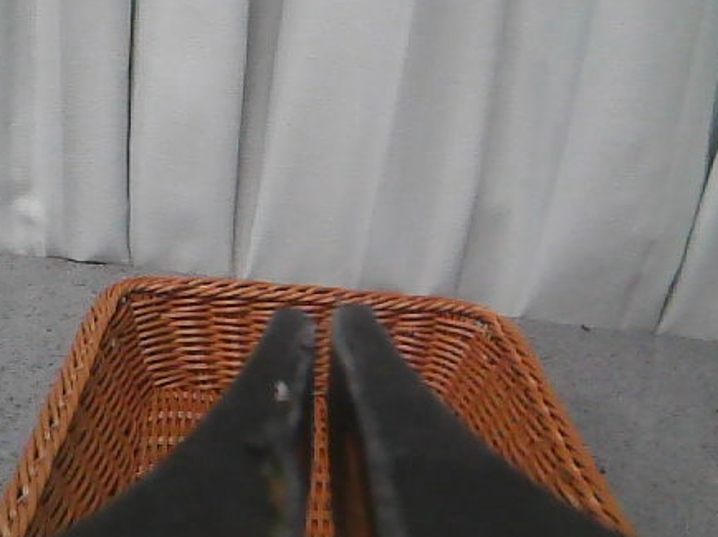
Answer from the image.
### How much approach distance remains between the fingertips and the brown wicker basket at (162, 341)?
About 31.9 centimeters.

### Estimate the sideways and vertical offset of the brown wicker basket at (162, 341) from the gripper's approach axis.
8.8 centimeters left and 18.9 centimeters down.

